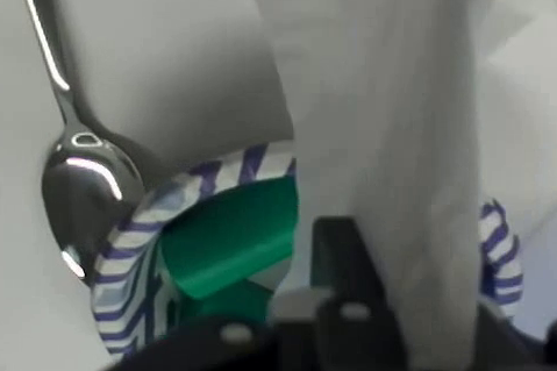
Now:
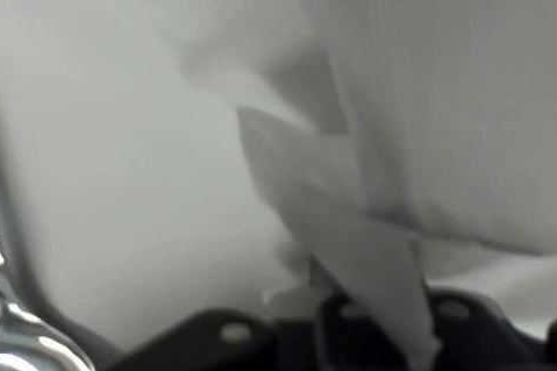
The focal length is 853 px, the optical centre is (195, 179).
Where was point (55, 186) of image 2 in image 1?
[91, 25]
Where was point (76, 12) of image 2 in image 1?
out of view
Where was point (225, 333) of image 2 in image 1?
on the gripper
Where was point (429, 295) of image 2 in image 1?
on the gripper
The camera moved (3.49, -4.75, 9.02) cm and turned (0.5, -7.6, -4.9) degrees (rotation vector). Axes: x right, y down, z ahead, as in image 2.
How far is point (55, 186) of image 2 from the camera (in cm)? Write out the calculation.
Match in image 1: (91, 25)
Lens distortion: small
Without the rotation = (91, 25) rotated by (-0.5, 7.6, 4.9) degrees = (218, 30)
Disparity in x = 218 - 55 = 163 px
Pixels from centre = 218 - 195 = 23 px
Depth = (focal length * move right - pixels from centre * move ahead) / disparity = (853 * 3.49 - 23 * 9.02) / 163 = (2976.97 - 207.46) / 163 = 2769.51 / 163 = 17.0 cm
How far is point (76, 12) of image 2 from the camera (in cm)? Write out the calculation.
Match in image 1: out of view, so can't triangulate
Depth by eye: about 14.6 cm
